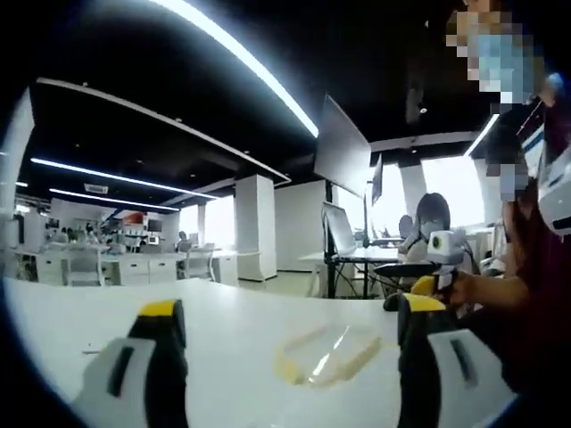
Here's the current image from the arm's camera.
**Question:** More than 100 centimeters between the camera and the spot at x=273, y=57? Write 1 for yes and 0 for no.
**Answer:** 1

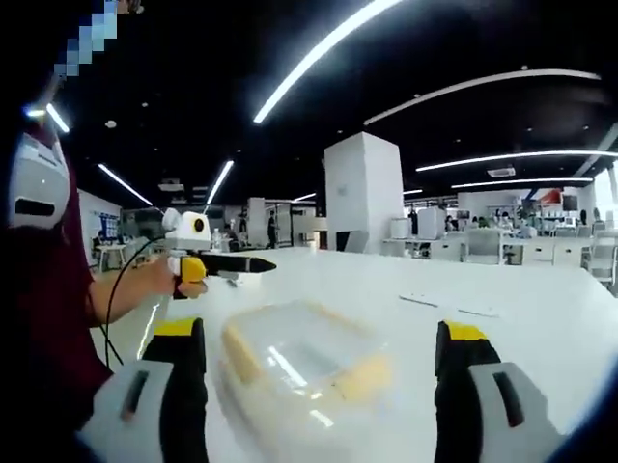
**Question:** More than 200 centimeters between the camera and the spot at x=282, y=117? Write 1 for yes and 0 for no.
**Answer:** 1

